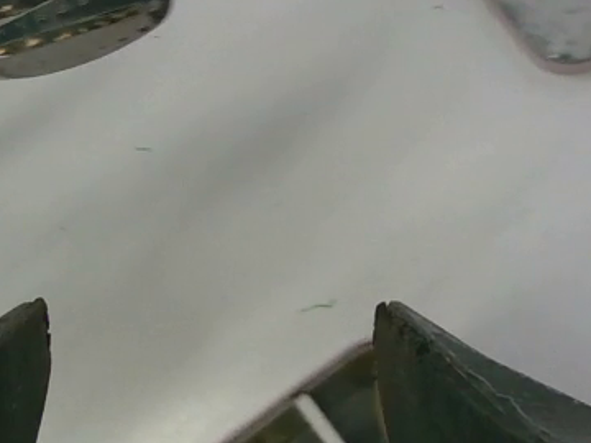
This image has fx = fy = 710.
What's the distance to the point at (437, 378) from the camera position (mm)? Looking through the camera, the point at (437, 378) is about 107 mm away.
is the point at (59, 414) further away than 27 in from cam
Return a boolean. false
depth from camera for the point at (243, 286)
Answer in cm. From the lens, the point at (243, 286) is about 33.8 cm away.
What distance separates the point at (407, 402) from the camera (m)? In this image, the depth of the point at (407, 402) is roughly 0.124 m.
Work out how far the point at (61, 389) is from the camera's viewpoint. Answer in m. The point at (61, 389) sits 0.329 m from the camera.
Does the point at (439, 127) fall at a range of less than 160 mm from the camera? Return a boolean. false
